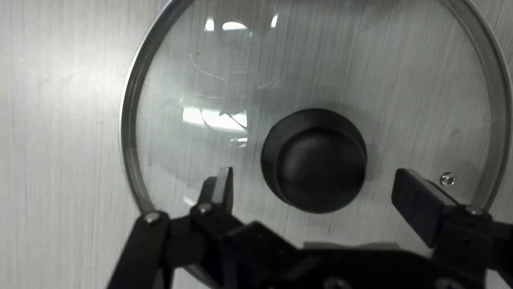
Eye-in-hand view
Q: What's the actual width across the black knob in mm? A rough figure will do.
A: 59 mm
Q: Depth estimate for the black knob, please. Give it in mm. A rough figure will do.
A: 156 mm
